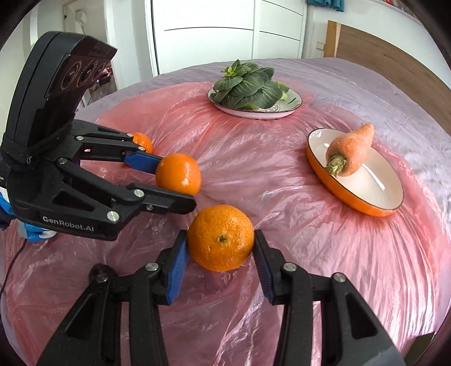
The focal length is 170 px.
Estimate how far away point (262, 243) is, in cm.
9.6
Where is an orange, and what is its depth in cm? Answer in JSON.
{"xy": [220, 236], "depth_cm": 9.7}
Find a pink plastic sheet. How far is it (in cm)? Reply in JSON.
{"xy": [254, 165], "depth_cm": 18.7}
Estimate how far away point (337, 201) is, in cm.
15.7
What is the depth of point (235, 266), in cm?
10.1
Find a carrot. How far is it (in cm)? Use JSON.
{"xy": [346, 153], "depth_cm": 15.5}
